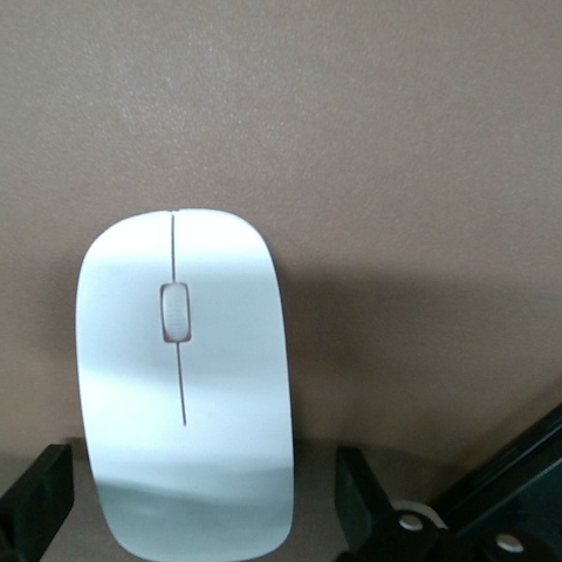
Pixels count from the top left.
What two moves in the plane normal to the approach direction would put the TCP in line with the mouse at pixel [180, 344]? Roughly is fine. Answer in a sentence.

Move 0 in to the left and 2 in up to align with the mouse.

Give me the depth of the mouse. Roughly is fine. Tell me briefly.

5 in, roughly.

